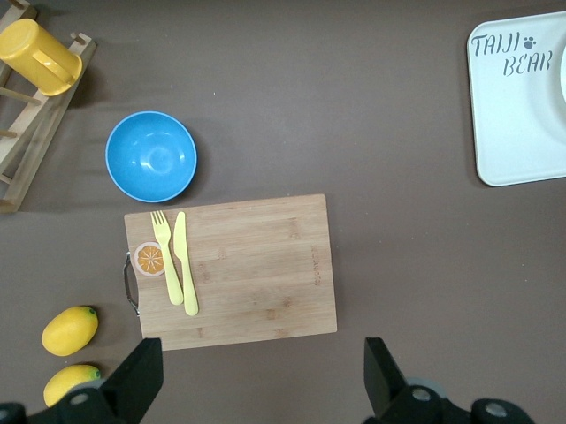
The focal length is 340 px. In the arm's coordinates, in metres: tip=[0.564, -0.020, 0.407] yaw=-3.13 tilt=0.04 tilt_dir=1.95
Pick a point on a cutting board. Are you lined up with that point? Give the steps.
Cutting board: at (260, 252)
Going straight down, the gripper lands at: (275, 222)
Offset right in the picture ≈ -0.026 m
Offset up in the picture ≈ -0.048 m
Picture right, in the arm's axes = (cos(yaw), sin(yaw)) = (cos(-3.13), sin(-3.13)) = (-1.000, -0.012)
Picture up, in the arm's axes = (-sin(yaw), cos(yaw)) = (0.012, -1.000)
Move = offset right · picture right + offset up · picture up = -0.026 · (-1.000, -0.012) + (-0.048) · (0.012, -1.000) = (0.025, 0.048) m
Target = tip + move = (0.564, -0.020) + (0.025, 0.048) = (0.589, 0.028) m
Length of the move = √(0.025² + 0.048²) = 0.054 m
Lined up (within 0.02 m)? 0.054 ≥ 0.02, so no
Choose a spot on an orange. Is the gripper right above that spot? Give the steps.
Orange: at (148, 258)
Going straight down, the gripper lands at: (275, 222)
Offset right in the picture ≈ -0.209 m
Offset up in the picture ≈ -0.052 m
Picture right, in the arm's axes = (cos(yaw), sin(yaw)) = (cos(-3.13), sin(-3.13)) = (-1.000, -0.012)
Picture up, in the arm's axes = (-sin(yaw), cos(yaw)) = (0.012, -1.000)
Move = offset right · picture right + offset up · picture up = -0.209 · (-1.000, -0.012) + (-0.052) · (0.012, -1.000) = (0.208, 0.055) m
Target = tip + move = (0.564, -0.020) + (0.208, 0.055) = (0.772, 0.035) m
Length of the move = √(0.208² + 0.055²) = 0.215 m
Lined up (within 0.02 m)? 0.215 ≥ 0.02, so no
